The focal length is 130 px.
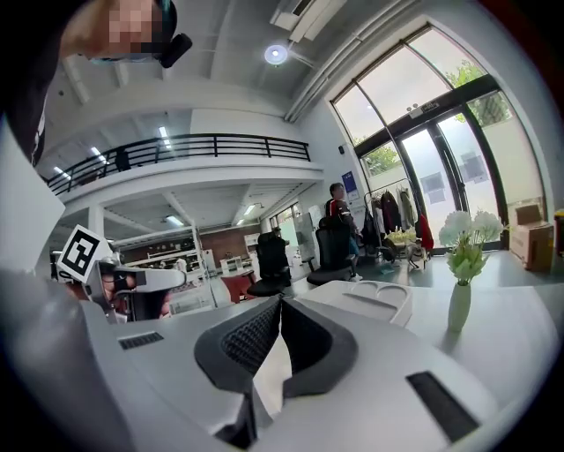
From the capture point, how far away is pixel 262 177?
2.71m

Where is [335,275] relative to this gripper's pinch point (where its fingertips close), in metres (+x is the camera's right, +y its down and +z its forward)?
(0.618, 0.491, 1.326)

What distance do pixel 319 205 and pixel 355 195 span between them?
1006 millimetres

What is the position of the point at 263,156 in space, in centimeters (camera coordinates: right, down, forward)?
(-46.2, -179.5, 305.2)

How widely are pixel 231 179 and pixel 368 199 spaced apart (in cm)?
293.8

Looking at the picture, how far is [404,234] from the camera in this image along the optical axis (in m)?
2.05

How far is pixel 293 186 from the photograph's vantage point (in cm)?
453.0

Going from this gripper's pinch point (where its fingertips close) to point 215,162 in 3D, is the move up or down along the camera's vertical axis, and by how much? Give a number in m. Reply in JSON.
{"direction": "up", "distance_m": 1.311}

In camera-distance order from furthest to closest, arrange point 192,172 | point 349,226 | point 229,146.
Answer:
point 229,146
point 192,172
point 349,226

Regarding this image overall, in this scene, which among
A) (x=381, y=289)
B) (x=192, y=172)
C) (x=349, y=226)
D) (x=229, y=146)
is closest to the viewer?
(x=381, y=289)

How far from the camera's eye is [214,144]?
97.87 inches

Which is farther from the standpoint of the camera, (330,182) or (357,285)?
(330,182)

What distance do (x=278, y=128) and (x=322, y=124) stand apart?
1.36 m

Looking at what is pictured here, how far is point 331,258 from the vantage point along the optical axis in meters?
1.75

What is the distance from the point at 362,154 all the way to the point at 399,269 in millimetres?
2626

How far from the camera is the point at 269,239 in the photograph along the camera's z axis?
6.759 ft

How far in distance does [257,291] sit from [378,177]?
329.0cm

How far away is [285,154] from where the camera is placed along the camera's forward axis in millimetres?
3393

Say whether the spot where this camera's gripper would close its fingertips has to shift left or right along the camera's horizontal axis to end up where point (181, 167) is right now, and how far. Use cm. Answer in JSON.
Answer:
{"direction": "left", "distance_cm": 179.4}

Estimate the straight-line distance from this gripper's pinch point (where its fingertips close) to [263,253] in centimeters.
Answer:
202.2

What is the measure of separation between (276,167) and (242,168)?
788 millimetres

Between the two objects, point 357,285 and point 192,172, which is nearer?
point 357,285

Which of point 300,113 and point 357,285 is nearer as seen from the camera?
point 357,285

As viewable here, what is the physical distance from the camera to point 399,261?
2142 mm

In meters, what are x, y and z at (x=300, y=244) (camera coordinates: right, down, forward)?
(0.604, 0.499, 4.302)

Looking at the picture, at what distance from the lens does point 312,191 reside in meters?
4.07

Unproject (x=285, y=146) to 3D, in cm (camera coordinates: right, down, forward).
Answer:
(9.9, -233.2, 343.5)
